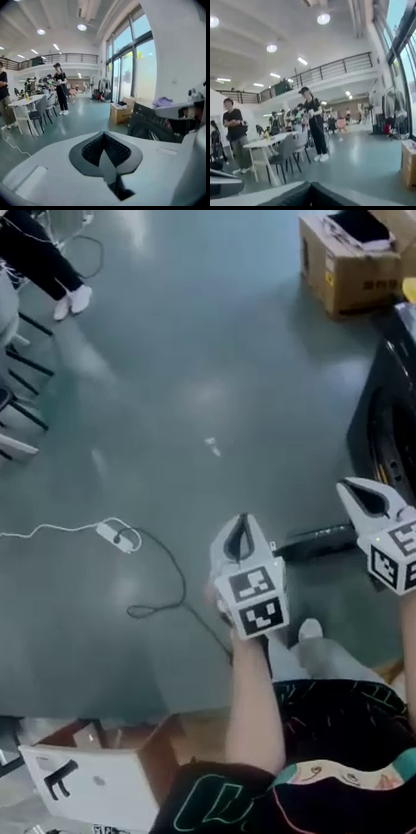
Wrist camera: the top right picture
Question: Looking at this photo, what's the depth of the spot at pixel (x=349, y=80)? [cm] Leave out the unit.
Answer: 496.1

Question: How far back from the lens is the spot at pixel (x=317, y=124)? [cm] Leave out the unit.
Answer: 226.5

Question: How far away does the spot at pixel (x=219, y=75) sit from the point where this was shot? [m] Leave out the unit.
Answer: 5.325

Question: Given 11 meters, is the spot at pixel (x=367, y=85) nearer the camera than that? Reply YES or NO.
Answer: YES

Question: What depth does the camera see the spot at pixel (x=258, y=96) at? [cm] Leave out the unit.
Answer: 650.2

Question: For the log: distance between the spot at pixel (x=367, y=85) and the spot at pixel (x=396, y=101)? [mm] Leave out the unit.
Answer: 2598

